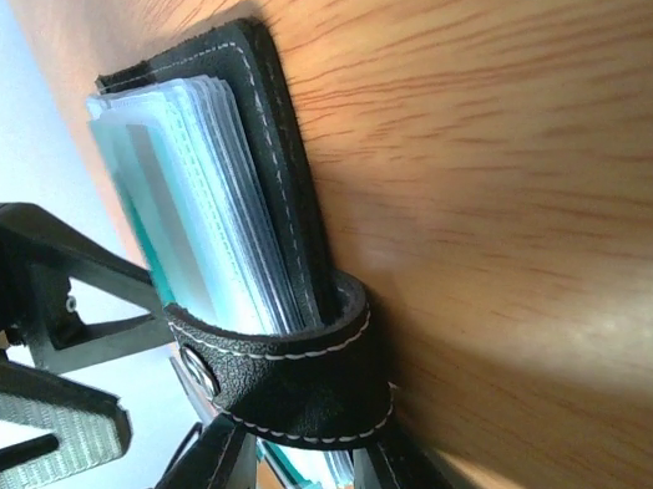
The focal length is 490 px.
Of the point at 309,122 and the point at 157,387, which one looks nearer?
the point at 309,122

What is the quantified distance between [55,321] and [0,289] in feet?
0.073

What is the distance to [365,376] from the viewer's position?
0.074 meters

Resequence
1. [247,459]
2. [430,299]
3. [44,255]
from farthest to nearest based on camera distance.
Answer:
[44,255] → [247,459] → [430,299]

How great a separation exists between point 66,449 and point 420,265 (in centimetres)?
10.2

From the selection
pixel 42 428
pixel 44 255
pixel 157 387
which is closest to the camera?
pixel 42 428

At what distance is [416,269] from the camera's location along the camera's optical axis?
0.207 feet

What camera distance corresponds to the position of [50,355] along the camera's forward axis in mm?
180

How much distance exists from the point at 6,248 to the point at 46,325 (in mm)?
32

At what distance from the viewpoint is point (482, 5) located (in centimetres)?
3.9

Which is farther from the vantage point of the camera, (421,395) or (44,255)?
(44,255)

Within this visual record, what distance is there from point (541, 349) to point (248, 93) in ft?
0.173

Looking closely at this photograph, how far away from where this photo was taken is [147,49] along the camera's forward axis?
0.126 meters

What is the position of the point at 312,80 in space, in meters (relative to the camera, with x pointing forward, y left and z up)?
(0.065, 0.002, 0.022)

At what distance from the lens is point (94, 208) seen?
2.299 feet

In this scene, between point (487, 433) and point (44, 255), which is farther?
point (44, 255)

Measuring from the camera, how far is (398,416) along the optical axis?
0.291 feet

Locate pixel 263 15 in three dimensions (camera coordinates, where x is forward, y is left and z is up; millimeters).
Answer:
(69, 9, 32)

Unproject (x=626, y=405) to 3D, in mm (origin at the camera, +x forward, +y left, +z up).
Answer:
(44, -26, -14)

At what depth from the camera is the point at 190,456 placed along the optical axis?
0.227 feet

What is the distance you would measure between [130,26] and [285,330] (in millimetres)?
99

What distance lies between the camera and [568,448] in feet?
0.173
